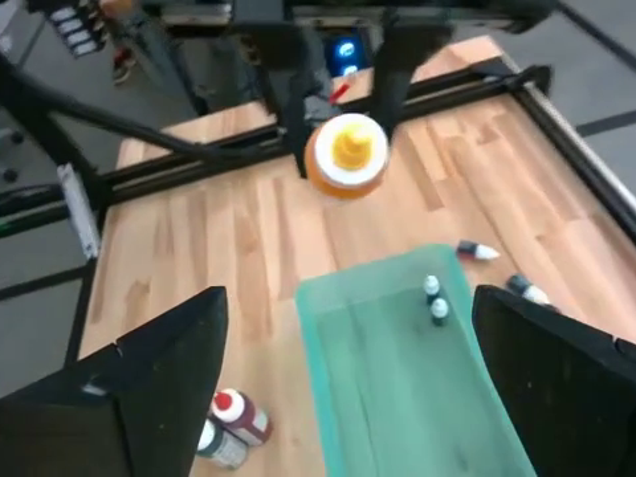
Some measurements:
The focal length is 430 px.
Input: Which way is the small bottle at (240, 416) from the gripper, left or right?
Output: left
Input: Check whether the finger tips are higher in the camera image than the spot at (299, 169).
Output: no
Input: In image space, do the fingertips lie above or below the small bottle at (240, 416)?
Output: above
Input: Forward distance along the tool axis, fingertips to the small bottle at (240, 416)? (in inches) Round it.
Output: approximately 9 inches
